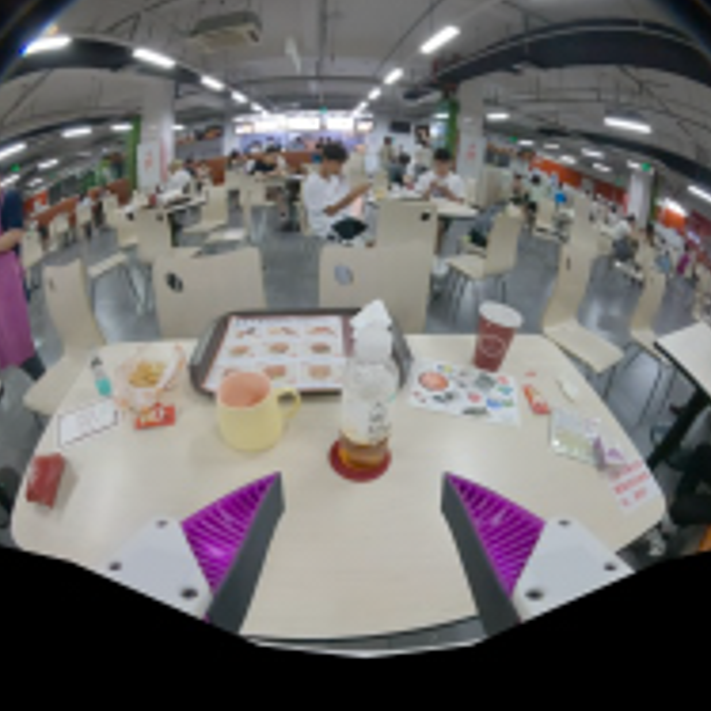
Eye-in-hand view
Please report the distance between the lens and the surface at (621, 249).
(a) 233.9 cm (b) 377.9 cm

b

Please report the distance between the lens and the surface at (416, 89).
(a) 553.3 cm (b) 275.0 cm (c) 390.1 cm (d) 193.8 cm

a

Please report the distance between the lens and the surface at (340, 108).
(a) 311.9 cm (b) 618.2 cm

b

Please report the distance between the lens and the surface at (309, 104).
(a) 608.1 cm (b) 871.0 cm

a

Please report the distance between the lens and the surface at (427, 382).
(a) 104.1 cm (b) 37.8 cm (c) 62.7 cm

c

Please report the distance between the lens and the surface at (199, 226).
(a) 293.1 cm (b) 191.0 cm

a

